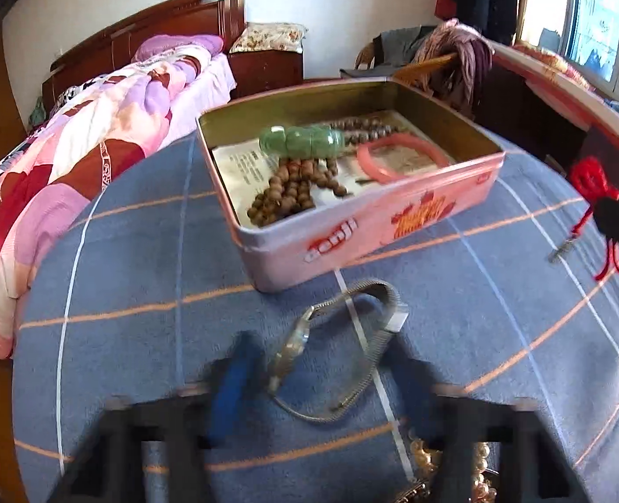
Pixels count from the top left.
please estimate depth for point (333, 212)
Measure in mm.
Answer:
Its depth is about 115 millimeters.
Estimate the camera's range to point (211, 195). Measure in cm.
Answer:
Close to 19.0 centimeters.
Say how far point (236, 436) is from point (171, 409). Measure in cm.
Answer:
Looks like 4.8 centimeters.
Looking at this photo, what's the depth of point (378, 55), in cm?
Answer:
Approximately 111.9 centimeters.
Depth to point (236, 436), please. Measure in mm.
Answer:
Point (236, 436) sits about 94 millimeters away.
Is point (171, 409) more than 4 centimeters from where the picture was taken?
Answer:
Yes
